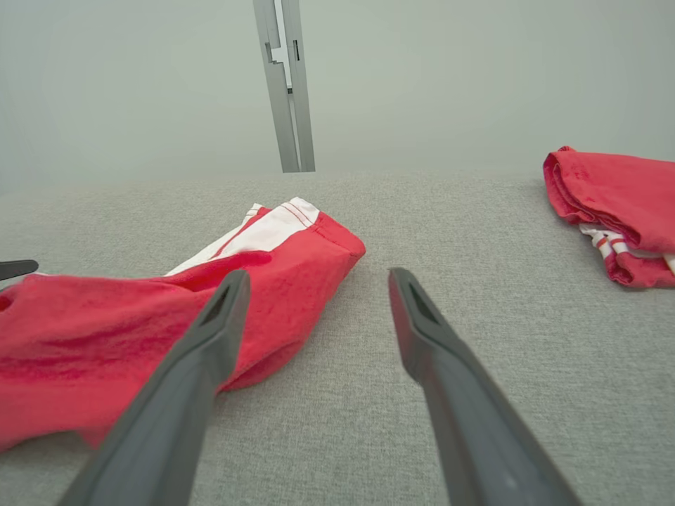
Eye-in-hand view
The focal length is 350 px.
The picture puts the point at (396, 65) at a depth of 0.649 metres.
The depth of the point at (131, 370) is 0.172 metres.
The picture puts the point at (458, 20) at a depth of 0.601 metres.
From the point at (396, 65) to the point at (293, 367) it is 0.621 metres.
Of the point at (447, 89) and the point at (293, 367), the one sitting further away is the point at (447, 89).
